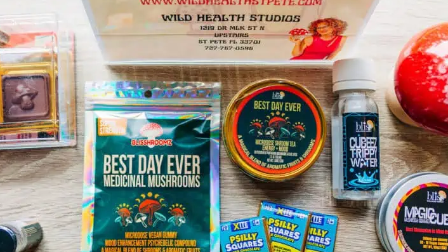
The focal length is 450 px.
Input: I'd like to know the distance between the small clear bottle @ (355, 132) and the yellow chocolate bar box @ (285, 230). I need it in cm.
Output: 9.2 cm.
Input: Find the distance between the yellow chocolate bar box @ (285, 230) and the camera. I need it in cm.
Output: 35.1 cm.
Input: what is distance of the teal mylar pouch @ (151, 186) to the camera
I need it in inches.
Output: 13.9 in.
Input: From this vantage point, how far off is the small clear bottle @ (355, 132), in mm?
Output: 334 mm.
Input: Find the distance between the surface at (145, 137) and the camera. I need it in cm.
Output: 35.6 cm.
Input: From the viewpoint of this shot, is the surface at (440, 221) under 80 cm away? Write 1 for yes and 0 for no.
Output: 1
